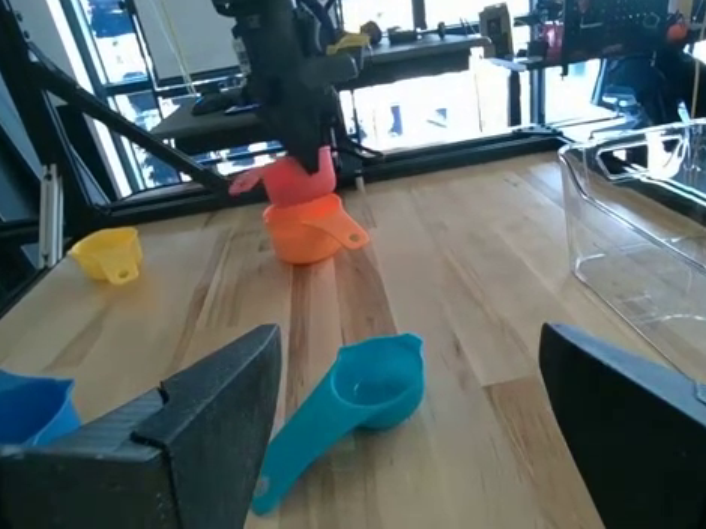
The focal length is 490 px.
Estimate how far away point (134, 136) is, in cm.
69.8
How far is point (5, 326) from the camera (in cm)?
49.8
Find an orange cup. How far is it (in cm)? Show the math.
Position in the image: (311, 227)
Opposite edges: (272, 241), (349, 215)
Apparent span = √((349 - 272)² + (241 - 215)²) = 81 px
Real span ≈ 8.4 cm
Depth = focal length · real span / apparent span = 490 · 8.4 / 81 = 50.8 cm
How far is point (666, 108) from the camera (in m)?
2.824
